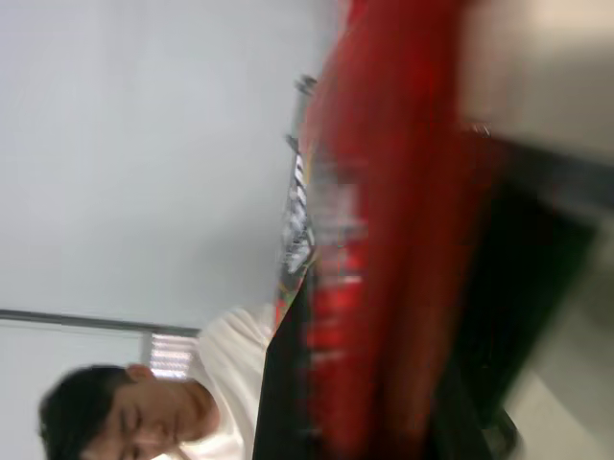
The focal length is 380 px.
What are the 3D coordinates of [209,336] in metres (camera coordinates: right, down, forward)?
(-0.219, 0.235, 0.853)

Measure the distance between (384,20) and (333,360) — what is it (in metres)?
0.059

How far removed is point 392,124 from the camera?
6.6 centimetres

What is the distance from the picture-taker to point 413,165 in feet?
0.213

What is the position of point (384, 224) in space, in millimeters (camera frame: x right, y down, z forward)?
(13, -1, 65)

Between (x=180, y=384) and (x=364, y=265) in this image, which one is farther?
(x=180, y=384)

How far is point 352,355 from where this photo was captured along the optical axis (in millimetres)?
64

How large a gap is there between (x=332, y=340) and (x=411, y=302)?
0.015 meters

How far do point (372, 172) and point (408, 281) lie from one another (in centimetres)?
2.0

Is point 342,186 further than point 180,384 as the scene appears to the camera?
No

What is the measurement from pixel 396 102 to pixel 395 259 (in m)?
0.027

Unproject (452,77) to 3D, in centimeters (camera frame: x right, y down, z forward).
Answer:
(2.4, -2.6, 6.3)

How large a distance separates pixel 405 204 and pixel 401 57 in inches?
0.99

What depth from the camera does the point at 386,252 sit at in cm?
6.5

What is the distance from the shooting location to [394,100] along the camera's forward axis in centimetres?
6.5

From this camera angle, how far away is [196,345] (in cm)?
85.9

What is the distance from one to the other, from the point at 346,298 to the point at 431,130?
3.2 centimetres

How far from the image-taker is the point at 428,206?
6.5 cm

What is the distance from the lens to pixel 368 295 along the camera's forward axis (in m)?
0.065

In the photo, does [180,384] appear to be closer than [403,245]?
No

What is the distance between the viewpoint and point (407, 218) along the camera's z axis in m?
0.065
